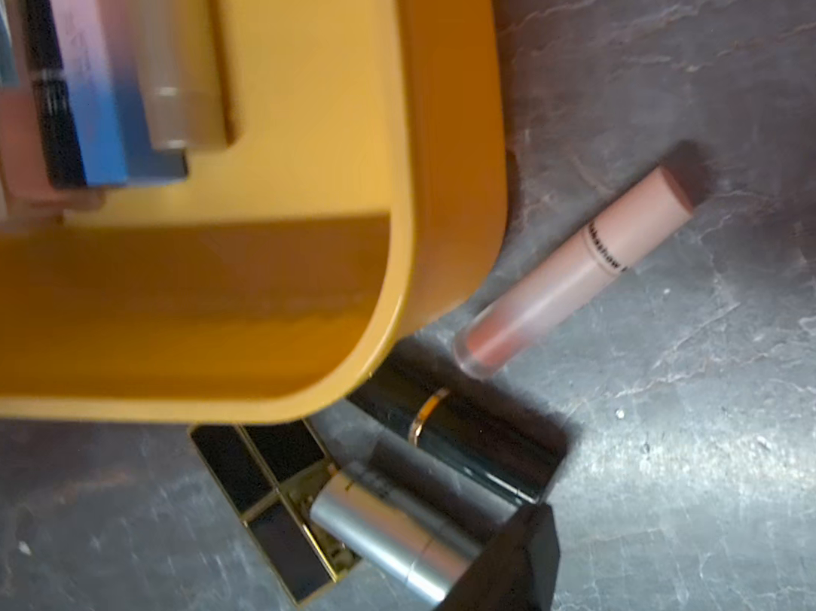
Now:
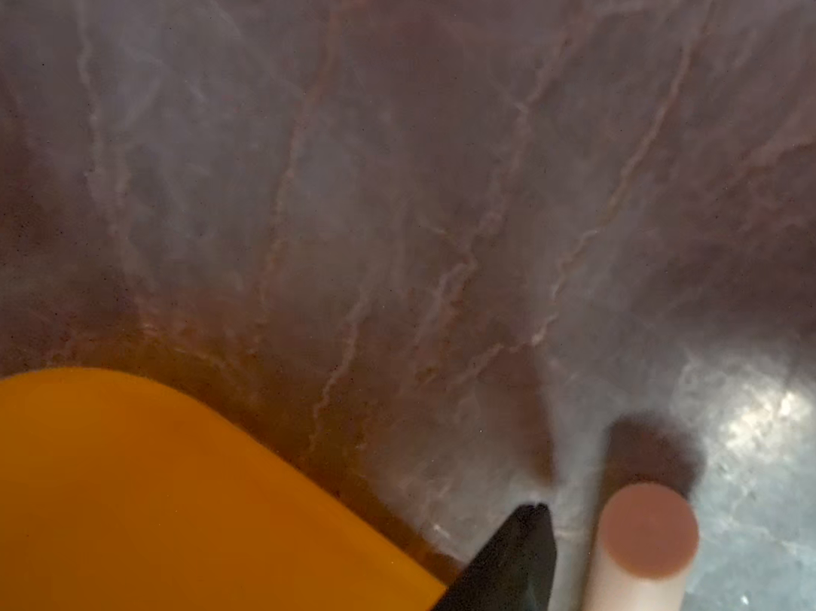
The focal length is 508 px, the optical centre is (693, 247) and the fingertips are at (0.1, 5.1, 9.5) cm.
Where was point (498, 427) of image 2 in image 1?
[625, 99]
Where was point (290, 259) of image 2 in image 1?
out of view
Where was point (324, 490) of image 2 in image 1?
[498, 60]
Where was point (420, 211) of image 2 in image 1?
out of view
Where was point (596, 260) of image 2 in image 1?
[752, 54]
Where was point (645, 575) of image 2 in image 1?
[675, 194]
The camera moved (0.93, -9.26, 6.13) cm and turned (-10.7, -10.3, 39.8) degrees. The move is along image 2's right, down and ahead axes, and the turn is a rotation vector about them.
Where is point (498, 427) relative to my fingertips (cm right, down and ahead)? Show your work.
In image 1: (625, 99)
Lens distortion: small
With the camera's turn undone = (625, 99) rotated by (10.7, 10.3, -39.8) degrees = (594, 54)
Shift in y = 54 − 427 = -373 px
Pixels from centre = 54 − 247 = -193 px
Depth = (focal length × move down − pixels from centre × move ahead) / shift = (508 × (-9.26) − (-193) × 6.13) / (-373) = (-4704.08 − (-1183.09)) / (-373) = -3520.99 / (-373) = 9.4 cm
Right of the camera ≈ -3.6 cm
Down from the camera ≈ 3.1 cm
From the fingertips = (right, down, depth) − fingertips = (-3.6, 3.1, 9.4) − (0.1, 5.1, 9.5) = (-3.7, -2.0, -0.1) cm
Between the fingers? maybe
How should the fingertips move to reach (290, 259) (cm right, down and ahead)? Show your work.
In image 1: out of view, so can't triangulate
Estimated depth ≈ 9.2 cm
Right of the camera = (x − centre x) × depth / focal length = (290 − 693) × 9.2 / 508 = -7.3 cm
Down from the camera = (y − centre y) × depth / focal length = (259 − 247) × 9.2 / 508 = 0.2 cm
From the fingertips = (right, down, depth) − fingertips = (-7.3, 0.2, 9.2) − (0.1, 5.1, 9.5) = (-7.4, -4.9, -0.3) cm
Between the fingers? no
